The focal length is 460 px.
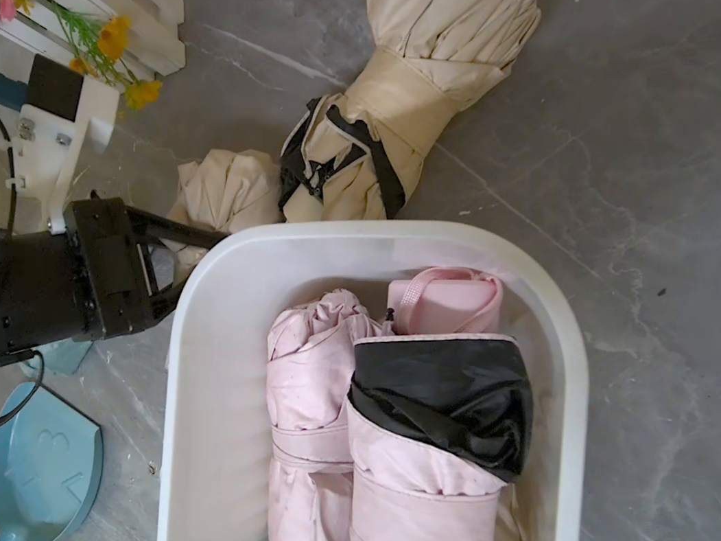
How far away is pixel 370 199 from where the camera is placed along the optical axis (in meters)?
0.283

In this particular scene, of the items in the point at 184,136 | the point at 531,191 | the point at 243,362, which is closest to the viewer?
the point at 243,362

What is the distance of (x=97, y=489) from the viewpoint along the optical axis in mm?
380

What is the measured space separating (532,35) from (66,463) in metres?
0.497

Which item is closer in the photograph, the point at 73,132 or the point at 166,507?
the point at 166,507

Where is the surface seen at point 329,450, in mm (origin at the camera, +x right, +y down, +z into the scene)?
(-17, 89, 239)

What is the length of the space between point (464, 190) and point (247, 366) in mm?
170

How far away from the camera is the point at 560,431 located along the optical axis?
0.152 m

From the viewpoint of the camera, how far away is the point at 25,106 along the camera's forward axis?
23.7 cm

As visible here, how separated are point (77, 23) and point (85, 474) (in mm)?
354

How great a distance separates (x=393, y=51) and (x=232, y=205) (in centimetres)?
12.6

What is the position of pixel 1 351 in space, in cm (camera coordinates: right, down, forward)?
(-17.7, 3.7, 20.1)

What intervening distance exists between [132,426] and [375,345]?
0.982 feet

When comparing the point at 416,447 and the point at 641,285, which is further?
the point at 641,285

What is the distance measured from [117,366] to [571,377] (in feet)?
1.247

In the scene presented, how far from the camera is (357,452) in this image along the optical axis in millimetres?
196

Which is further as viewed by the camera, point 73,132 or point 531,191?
point 531,191

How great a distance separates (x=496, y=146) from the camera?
1.003 feet

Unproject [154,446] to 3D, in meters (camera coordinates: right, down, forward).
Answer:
(-0.180, 0.144, 0.372)

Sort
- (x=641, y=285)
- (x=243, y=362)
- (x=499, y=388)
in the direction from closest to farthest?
(x=499, y=388) < (x=243, y=362) < (x=641, y=285)

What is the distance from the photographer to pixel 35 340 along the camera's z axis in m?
0.211

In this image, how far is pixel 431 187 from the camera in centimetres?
31.6

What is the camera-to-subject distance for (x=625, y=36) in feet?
0.953
